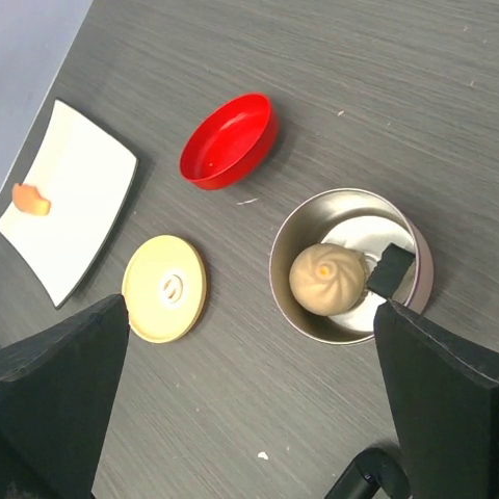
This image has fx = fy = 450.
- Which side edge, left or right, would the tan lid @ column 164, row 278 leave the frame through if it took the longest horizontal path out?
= right
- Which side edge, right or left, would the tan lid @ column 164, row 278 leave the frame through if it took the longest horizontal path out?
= right
